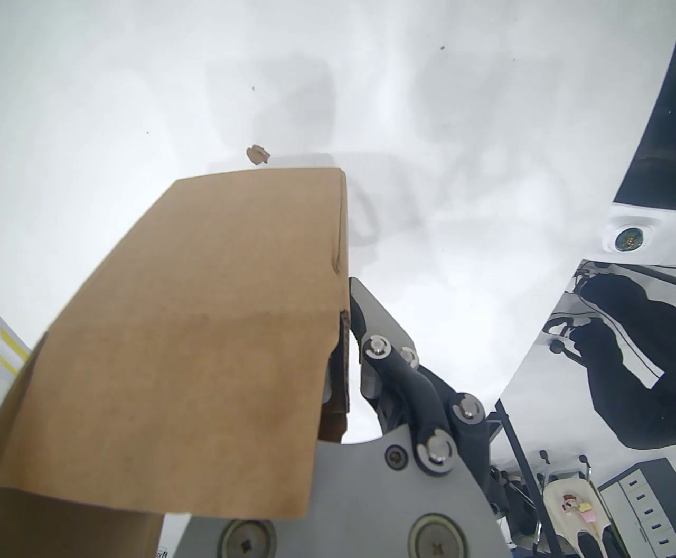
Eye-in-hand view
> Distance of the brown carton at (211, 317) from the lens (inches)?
2.3 in
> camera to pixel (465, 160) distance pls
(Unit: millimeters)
154 mm
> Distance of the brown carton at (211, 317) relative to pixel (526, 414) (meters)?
2.075 m
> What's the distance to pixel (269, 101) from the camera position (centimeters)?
13.9 cm
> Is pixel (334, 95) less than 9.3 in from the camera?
yes
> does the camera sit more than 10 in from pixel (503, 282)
no
